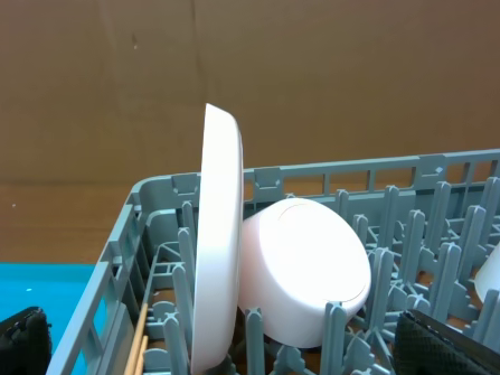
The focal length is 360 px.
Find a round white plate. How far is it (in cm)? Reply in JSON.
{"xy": [222, 175], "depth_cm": 18.2}
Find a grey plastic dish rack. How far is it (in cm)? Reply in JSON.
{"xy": [439, 212], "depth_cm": 39.1}
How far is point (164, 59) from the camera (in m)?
0.564
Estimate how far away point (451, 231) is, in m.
0.402
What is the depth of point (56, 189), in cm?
68.5
